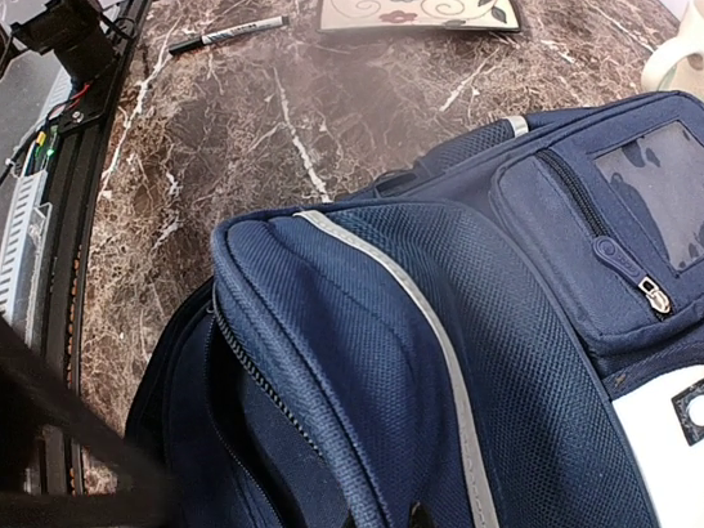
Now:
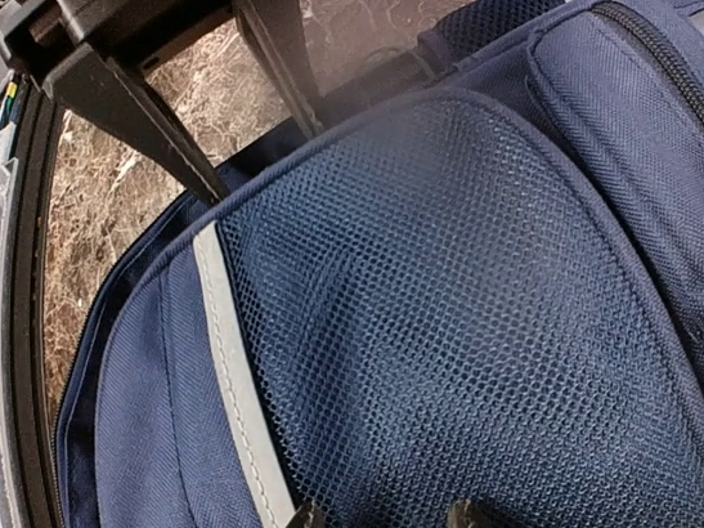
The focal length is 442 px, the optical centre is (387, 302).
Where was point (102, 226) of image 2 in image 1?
[145, 275]
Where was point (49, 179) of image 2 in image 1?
[88, 229]
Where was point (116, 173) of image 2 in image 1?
[159, 233]
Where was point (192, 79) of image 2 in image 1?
[227, 167]
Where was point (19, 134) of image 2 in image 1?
[53, 181]
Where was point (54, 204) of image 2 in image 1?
[94, 250]
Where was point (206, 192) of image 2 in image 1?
moved
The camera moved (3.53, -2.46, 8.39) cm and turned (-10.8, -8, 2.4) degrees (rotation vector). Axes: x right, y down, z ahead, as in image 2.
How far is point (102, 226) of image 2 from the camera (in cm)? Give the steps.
In image 1: (145, 275)
Lens distortion: too large to triangulate
Depth by eye ≈ 23.5 cm
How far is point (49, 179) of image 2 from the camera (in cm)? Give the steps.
In image 1: (88, 229)
Lens distortion: too large to triangulate
Depth by eye ≈ 25.8 cm
